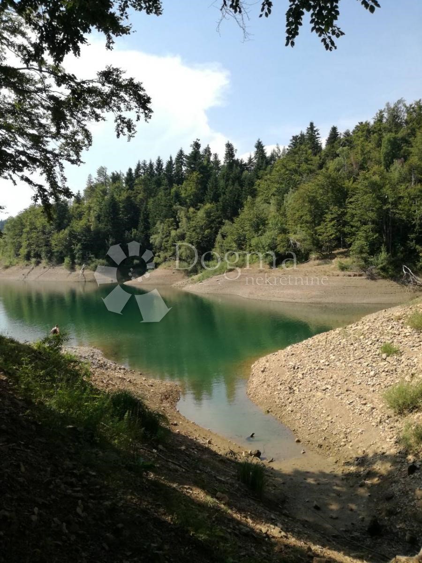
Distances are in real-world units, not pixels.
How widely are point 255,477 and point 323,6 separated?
7922 mm

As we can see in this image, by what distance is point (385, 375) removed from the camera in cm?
1209

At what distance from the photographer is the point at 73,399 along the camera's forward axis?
7145 millimetres

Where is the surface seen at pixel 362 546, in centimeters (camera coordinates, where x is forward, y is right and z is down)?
(627, 257, 450)

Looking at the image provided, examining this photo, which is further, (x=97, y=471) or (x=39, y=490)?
(x=97, y=471)

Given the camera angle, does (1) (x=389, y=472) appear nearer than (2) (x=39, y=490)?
No

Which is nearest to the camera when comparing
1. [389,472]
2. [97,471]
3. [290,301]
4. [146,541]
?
[146,541]

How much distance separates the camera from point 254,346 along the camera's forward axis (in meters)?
22.1

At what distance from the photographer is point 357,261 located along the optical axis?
4022cm

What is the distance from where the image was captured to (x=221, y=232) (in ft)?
220

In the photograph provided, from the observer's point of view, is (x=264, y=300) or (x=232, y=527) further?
(x=264, y=300)

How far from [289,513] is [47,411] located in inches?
197

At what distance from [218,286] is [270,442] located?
3831 centimetres

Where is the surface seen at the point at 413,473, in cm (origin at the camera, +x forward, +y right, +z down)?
(784, 429, 407)

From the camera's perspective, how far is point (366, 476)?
28.8 feet

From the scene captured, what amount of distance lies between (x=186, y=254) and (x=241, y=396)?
5282cm

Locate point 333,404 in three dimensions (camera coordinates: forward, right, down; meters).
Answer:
(11.98, 3.97, 3.99)

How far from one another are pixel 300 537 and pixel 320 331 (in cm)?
2081

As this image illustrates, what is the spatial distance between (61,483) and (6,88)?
6900 mm

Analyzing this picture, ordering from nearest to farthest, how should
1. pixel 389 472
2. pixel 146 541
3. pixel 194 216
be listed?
pixel 146 541 < pixel 389 472 < pixel 194 216

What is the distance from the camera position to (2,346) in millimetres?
9320

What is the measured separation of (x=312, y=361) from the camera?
1509cm

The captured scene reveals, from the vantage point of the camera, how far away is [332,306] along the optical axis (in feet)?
118
